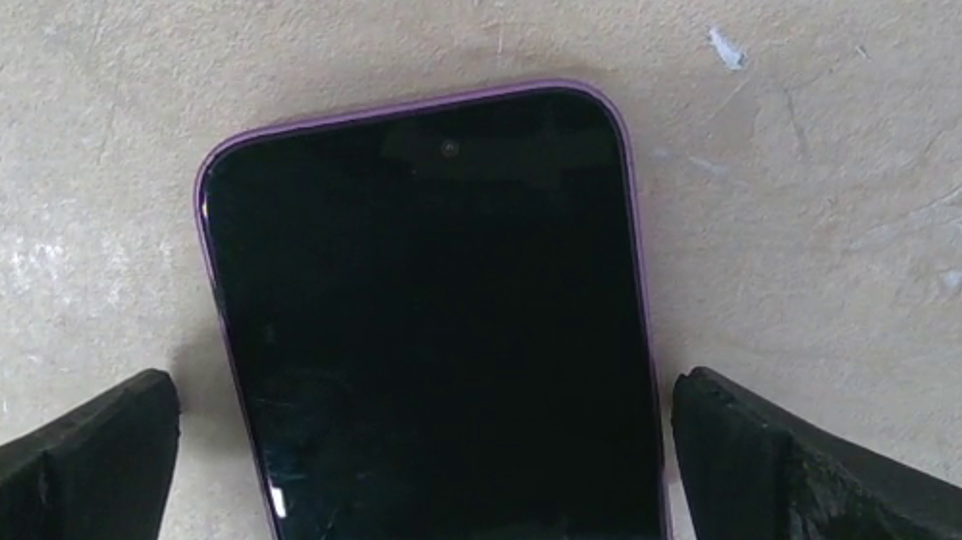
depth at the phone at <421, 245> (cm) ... 14
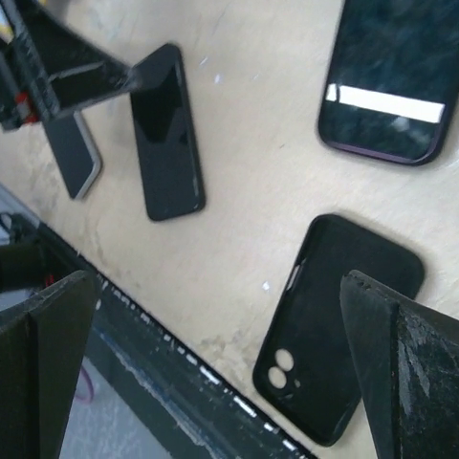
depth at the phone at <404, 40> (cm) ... 22
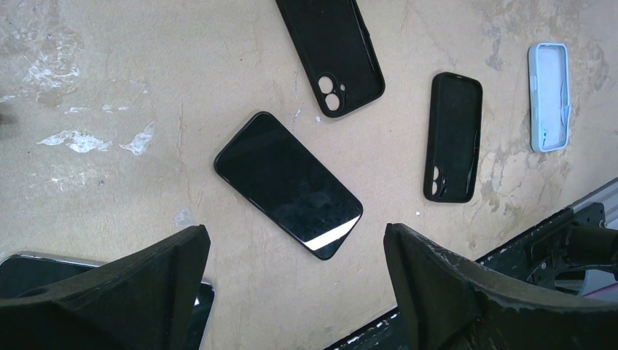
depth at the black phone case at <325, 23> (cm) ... 30
